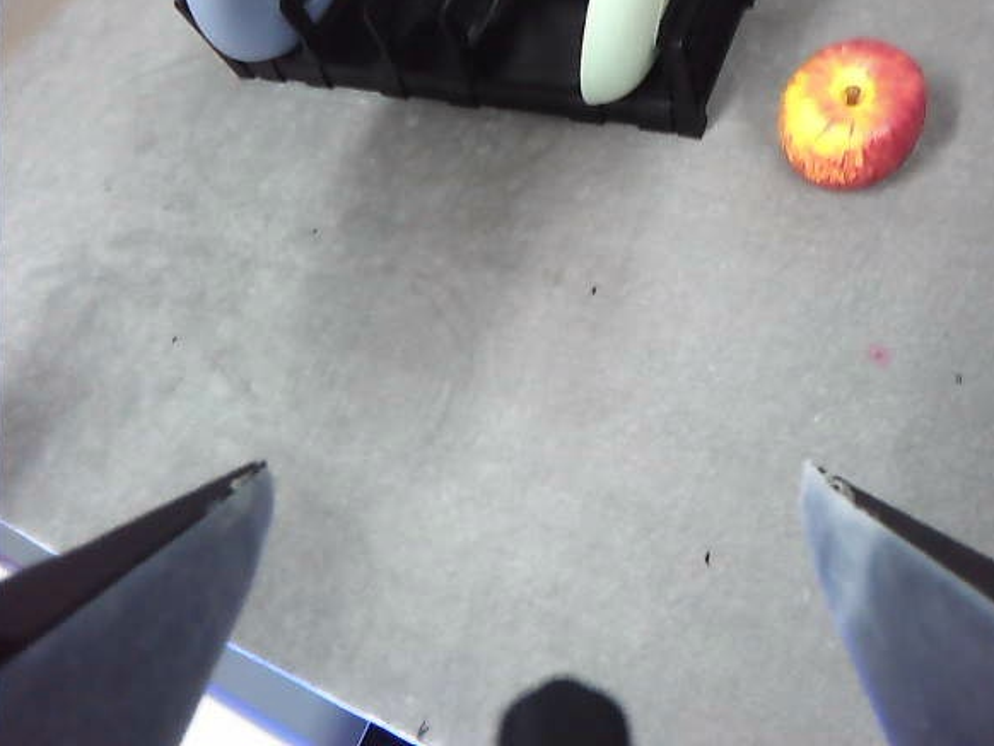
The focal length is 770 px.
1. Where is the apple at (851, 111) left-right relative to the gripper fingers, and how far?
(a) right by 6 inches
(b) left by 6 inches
a
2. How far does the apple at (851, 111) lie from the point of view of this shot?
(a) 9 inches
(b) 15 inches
b
